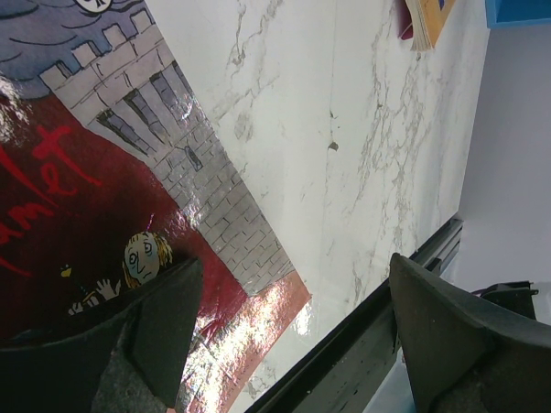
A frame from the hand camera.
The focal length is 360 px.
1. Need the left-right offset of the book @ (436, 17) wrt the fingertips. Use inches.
right by 4.4 in
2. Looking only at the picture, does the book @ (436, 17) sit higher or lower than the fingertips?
higher
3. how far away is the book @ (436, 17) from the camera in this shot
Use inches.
about 11.2 in
